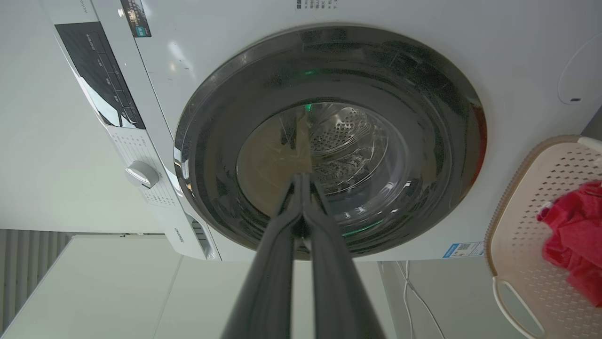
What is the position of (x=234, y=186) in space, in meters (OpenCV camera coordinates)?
(-0.118, 0.035, 0.421)

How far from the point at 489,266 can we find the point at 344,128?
0.421m

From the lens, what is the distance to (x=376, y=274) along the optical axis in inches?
55.63

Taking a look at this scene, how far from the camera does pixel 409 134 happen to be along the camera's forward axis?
353 mm

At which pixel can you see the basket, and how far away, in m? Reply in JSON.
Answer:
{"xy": [526, 212], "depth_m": 0.430}

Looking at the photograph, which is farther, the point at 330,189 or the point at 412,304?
the point at 412,304

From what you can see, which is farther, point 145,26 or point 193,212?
point 193,212

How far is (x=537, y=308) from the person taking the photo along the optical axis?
395mm

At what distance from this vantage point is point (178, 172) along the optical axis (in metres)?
0.373

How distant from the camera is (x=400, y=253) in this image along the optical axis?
584 mm

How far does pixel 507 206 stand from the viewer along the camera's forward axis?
1.411 feet

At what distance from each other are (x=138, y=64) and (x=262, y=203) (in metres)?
0.309

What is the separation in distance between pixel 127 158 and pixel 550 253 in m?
0.847

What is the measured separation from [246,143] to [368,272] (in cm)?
130.3

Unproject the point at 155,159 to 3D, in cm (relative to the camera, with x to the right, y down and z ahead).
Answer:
(-26.6, -1.2, 42.5)

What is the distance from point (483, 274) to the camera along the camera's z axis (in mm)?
659

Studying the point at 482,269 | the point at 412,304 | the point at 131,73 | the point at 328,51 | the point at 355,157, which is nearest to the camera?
the point at 328,51

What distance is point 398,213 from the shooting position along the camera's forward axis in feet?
1.519
